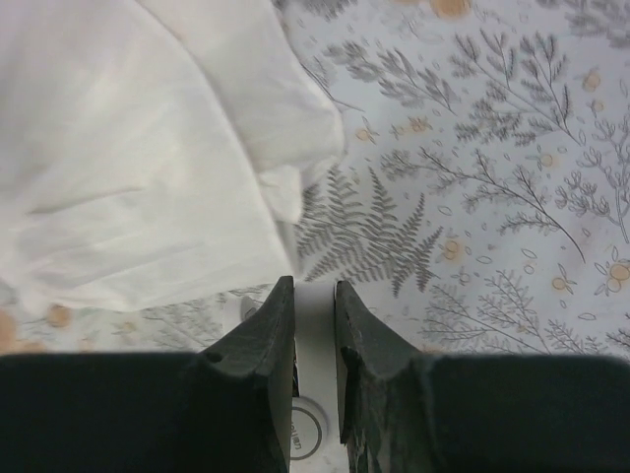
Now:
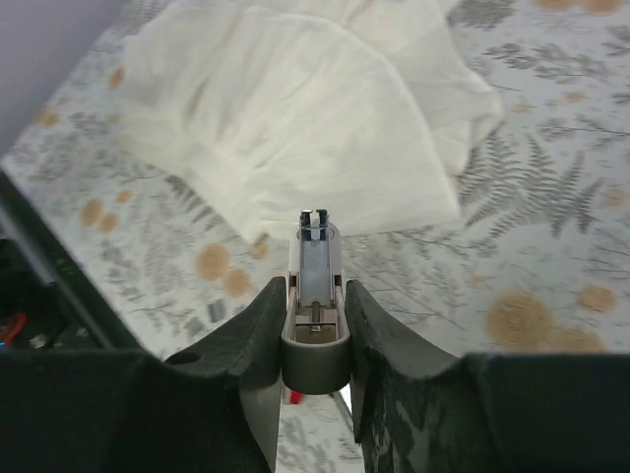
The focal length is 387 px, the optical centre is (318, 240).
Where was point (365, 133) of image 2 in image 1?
[174, 175]
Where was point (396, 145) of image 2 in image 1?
[214, 193]
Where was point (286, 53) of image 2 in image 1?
[52, 32]
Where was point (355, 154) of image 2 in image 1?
[164, 202]
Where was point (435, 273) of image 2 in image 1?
hidden
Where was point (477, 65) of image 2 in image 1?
[317, 70]
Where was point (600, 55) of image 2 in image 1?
[446, 74]
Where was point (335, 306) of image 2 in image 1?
moved
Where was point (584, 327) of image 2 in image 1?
hidden
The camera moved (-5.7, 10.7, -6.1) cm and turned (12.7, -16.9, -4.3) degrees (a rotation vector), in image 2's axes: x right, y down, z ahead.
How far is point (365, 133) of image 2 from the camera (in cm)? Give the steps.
In image 1: (174, 175)
Lens distortion: small
Without the rotation = (174, 175) rotated by (-12.7, 16.9, 4.3) degrees = (297, 258)
Shift in y = 258 - 133 = 125 px
Pixels from centre = 258 - 240 = 18 px
Depth = (focal length * move down - pixels from centre * move ahead) / shift = (387 * 10.7 - 18 * (-6.1)) / 125 = (4140.9 - (-109.8)) / 125 = 4250.7 / 125 = 34.0 cm
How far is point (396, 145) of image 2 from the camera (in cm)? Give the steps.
In image 1: (214, 193)
Lens distortion: small
Without the rotation = (214, 193) rotated by (-12.7, 16.9, 4.3) degrees = (332, 277)
Shift in y = 277 - 145 = 132 px
Pixels from centre = 277 - 240 = 37 px
Depth = (focal length * move down - pixels from centre * move ahead) / shift = (387 * 10.7 - 37 * (-6.1)) / 132 = (4140.9 - (-225.7)) / 132 = 4366.6 / 132 = 33.1 cm
